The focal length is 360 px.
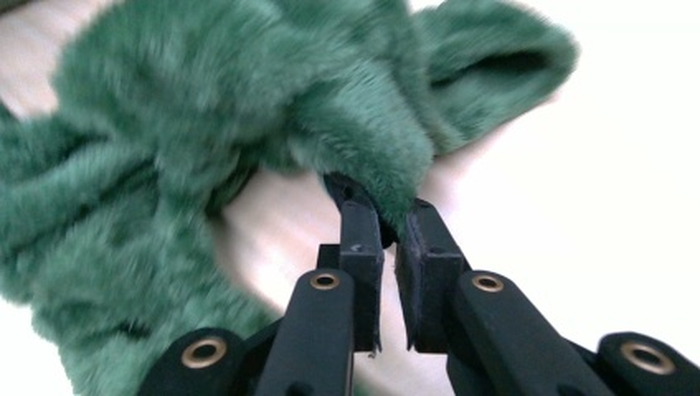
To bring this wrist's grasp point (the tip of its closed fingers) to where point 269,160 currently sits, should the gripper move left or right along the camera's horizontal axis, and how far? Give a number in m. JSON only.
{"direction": "left", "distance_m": 0.040}

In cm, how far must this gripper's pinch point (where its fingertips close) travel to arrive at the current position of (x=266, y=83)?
5.6

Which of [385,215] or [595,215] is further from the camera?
[595,215]

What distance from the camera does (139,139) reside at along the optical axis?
103 millimetres

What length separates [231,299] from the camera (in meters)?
0.109

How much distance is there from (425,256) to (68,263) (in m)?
0.091

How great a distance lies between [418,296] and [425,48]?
11.8 cm

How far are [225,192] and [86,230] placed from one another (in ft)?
0.192

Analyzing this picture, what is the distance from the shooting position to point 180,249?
0.353 ft

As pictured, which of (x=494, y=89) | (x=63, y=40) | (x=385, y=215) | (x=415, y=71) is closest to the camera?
(x=385, y=215)

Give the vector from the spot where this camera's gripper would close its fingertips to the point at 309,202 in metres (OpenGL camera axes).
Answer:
(-0.026, 0.005, -0.044)

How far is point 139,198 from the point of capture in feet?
0.366

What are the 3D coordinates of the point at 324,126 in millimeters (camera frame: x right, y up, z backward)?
(-7, 19, -96)

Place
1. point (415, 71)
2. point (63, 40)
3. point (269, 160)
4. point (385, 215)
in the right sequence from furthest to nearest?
point (63, 40) > point (269, 160) > point (415, 71) > point (385, 215)

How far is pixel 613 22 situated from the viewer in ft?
0.678

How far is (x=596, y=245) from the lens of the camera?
0.139m

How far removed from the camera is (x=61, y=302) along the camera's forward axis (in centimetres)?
9.3

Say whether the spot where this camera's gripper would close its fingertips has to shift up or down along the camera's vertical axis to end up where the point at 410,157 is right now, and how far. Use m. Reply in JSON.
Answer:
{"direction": "up", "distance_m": 0.018}

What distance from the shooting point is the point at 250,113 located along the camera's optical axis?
12.0 centimetres

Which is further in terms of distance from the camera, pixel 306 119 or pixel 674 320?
pixel 674 320

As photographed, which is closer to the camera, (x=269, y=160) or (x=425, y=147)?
(x=425, y=147)

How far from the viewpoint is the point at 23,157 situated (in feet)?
0.343

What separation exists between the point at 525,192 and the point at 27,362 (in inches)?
7.99

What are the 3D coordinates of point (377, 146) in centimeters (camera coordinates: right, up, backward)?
(0.7, 1.4, -9.4)

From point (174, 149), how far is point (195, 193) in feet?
0.056

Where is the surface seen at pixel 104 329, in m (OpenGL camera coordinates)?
(-0.064, -0.035, -0.094)
